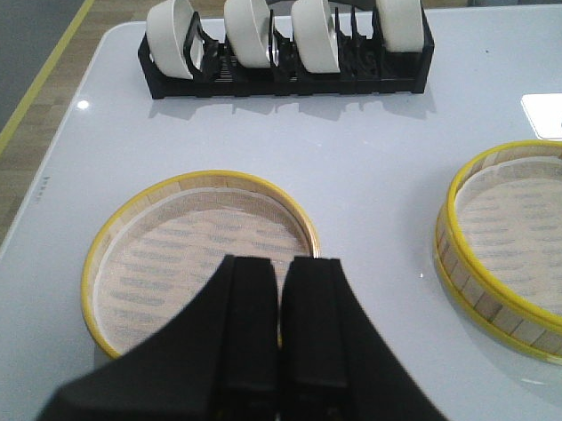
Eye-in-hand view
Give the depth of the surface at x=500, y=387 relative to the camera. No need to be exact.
0.39 m

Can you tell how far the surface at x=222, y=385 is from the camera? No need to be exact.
0.07 m

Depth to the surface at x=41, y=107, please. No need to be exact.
1.92 m

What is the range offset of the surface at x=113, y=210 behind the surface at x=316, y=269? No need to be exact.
0.42 m

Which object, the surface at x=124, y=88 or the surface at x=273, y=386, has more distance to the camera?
the surface at x=124, y=88

